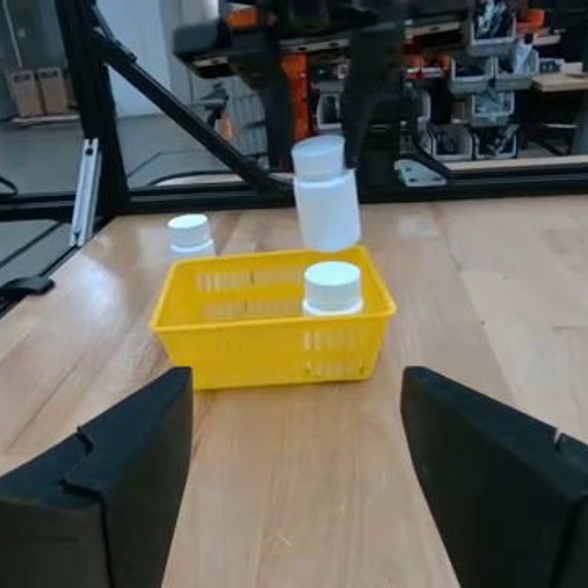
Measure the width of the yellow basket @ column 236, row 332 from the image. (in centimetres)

15.3

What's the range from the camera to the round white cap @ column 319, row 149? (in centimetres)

33.4

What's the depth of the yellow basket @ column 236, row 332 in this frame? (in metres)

0.325

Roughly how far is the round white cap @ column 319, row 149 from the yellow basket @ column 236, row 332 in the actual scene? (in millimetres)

126

